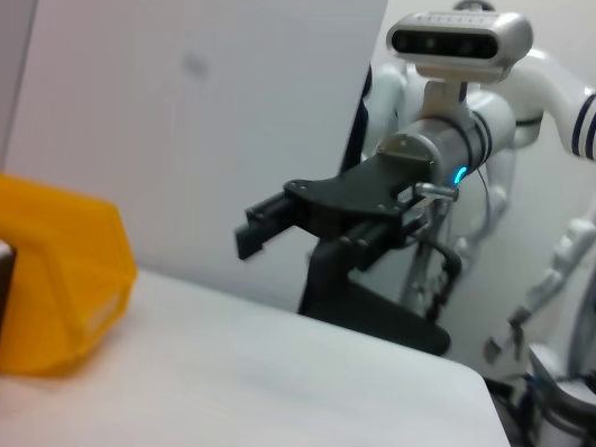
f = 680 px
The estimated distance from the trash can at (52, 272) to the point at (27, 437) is 11 centimeters.
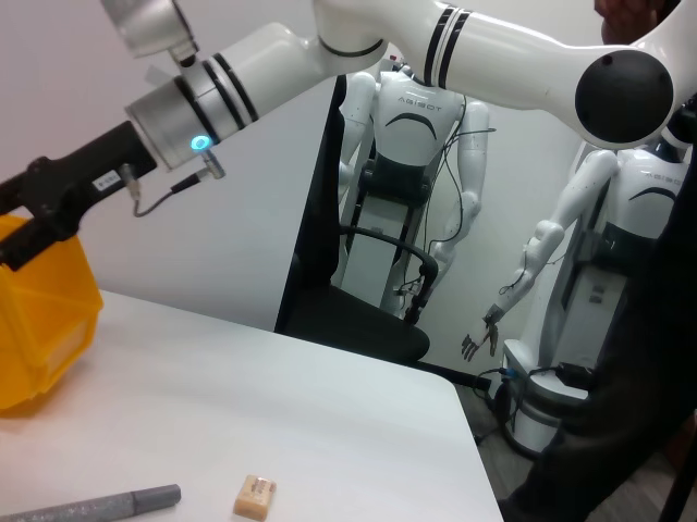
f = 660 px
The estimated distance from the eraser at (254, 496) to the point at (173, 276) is 45 centimeters.
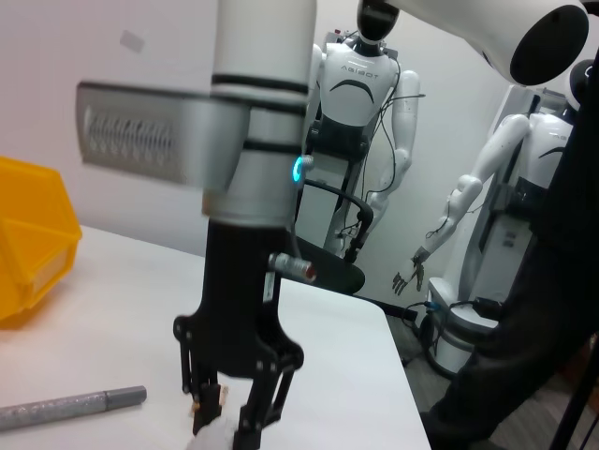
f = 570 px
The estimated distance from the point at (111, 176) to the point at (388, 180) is 164 centimeters.
